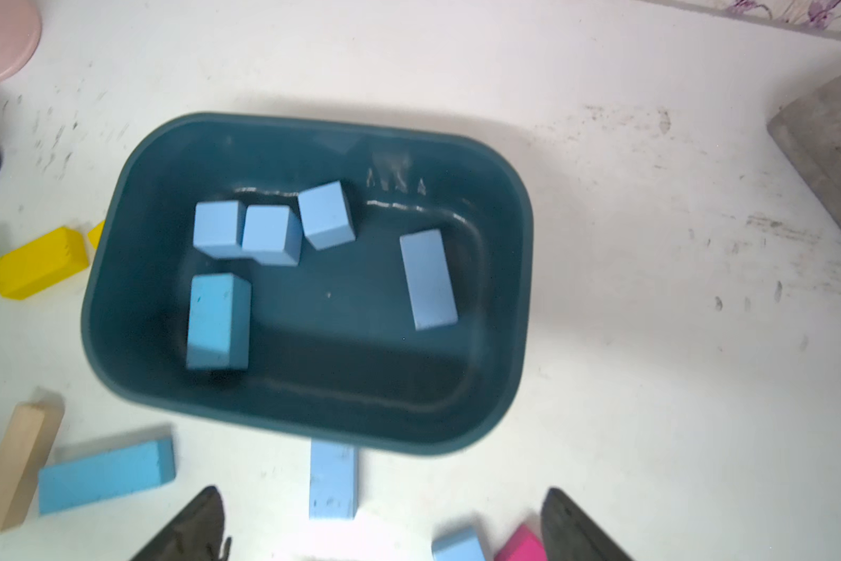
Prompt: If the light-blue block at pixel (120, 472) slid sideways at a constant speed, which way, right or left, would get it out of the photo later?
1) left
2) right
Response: 2

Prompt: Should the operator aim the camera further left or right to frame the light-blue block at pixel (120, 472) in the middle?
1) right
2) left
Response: 2

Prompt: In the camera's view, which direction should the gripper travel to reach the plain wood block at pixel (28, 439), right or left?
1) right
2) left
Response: 2

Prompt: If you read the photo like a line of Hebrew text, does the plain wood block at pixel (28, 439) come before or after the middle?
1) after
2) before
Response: 1

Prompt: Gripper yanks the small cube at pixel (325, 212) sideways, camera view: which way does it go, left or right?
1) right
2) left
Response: 1

